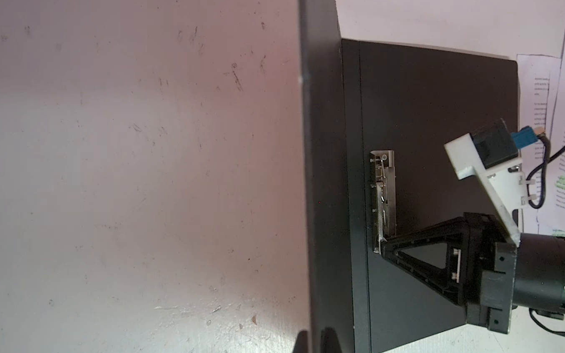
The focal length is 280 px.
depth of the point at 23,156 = 209 millimetres.
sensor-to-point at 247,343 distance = 248 millimetres.
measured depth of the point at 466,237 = 218 millimetres.
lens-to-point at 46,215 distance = 211 millimetres.
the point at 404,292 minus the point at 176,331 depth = 63 millimetres.
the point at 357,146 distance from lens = 281 millimetres.
